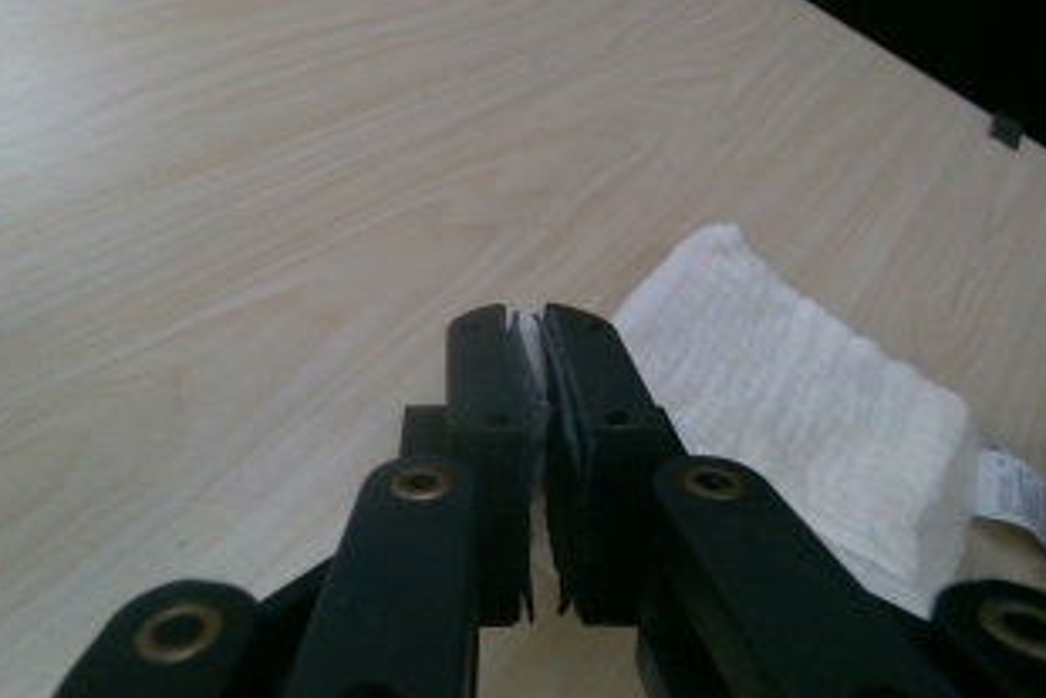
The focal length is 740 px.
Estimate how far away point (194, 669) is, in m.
0.052
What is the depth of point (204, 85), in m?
0.297
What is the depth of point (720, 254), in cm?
31.3
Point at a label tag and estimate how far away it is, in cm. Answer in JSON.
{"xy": [1027, 497], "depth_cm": 28.2}
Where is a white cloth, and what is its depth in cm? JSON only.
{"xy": [787, 406], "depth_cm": 27.5}
